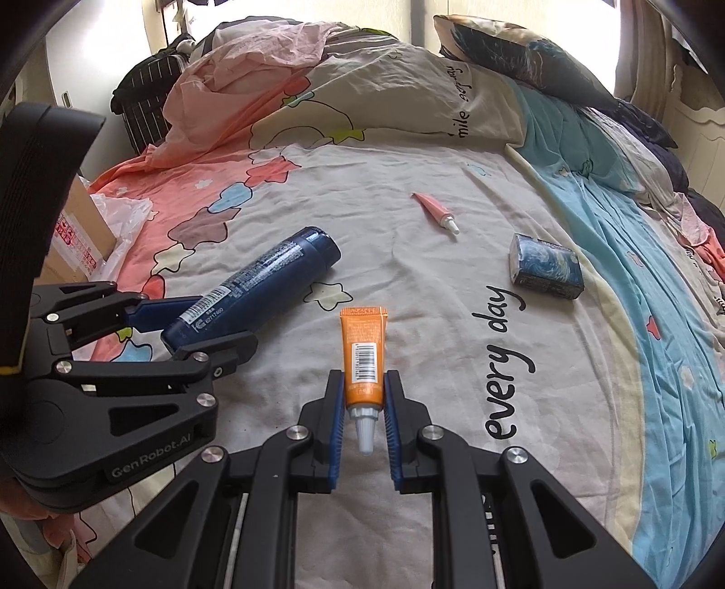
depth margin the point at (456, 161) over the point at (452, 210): 2.8 in
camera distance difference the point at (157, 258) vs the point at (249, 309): 3.4 in
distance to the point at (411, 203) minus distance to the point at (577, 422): 5.2 in
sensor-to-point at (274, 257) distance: 6.8 in
